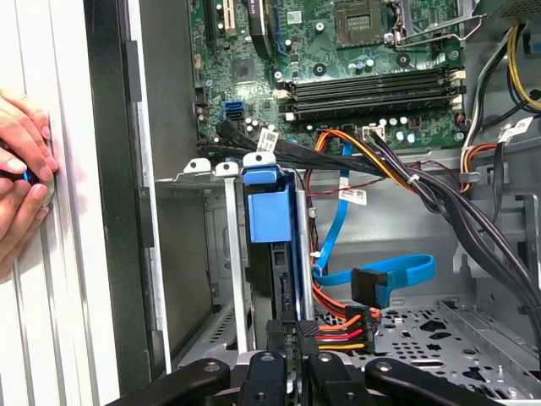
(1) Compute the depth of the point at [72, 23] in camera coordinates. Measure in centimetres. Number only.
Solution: 35.8
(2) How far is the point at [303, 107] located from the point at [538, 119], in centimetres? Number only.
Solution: 17.3
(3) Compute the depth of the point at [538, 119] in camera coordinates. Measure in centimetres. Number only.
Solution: 22.1
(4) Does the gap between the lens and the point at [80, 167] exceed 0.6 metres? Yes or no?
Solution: no
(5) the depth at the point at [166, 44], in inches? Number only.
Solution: 10.3
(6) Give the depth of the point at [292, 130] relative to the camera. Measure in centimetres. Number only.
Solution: 31.4
